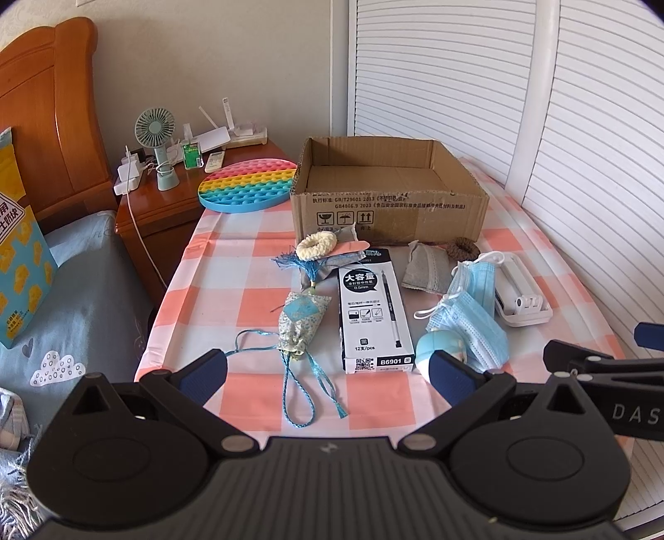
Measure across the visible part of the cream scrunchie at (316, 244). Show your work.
Real size: about 4.8 cm
Edge pixels: (295, 252), (336, 239)
Size in pixels = sqrt((336 - 295)^2 + (252 - 239)^2) = 43 px
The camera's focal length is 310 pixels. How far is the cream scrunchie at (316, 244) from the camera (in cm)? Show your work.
Depth = focal length * real size / size in pixels = 310 * 4.8 / 43 = 34.6 cm
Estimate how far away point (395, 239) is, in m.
0.399
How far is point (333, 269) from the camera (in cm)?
37.7
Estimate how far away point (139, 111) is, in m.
0.749
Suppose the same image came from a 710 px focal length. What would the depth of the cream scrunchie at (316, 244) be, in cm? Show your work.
Depth = focal length * real size / size in pixels = 710 * 4.8 / 43 = 79.3 cm
